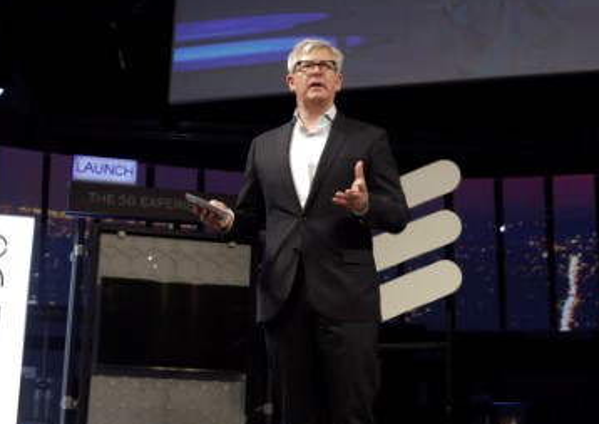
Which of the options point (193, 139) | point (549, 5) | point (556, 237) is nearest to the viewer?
point (549, 5)

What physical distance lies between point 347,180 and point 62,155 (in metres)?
13.5

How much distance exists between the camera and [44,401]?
9632 mm

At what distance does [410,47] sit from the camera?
577 cm

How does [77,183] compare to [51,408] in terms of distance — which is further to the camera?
[51,408]

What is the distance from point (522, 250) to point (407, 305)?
441 inches

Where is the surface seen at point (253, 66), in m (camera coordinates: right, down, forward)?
(-0.26, -0.83, 6.00)

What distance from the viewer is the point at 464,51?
5667mm

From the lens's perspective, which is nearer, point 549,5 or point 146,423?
point 146,423

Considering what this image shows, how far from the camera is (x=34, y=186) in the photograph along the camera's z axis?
1551 cm

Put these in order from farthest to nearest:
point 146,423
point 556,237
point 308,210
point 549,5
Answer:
point 556,237 → point 549,5 → point 146,423 → point 308,210

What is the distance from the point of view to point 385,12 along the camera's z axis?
19.2 feet

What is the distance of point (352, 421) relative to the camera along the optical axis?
2.50 meters

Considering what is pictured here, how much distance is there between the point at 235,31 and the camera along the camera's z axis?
6.09 m

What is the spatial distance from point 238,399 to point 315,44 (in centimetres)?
248

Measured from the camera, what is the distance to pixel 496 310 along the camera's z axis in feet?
50.8

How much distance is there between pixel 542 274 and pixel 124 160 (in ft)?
20.6

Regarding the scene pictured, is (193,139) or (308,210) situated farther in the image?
(193,139)

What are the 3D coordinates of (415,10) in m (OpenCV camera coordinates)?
(0.65, -1.12, 5.79)

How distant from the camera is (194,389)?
471 cm

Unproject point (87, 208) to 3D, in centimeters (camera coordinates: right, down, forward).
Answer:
(-89, -2, 461)

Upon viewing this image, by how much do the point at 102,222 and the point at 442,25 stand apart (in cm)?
218

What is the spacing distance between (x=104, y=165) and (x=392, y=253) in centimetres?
991
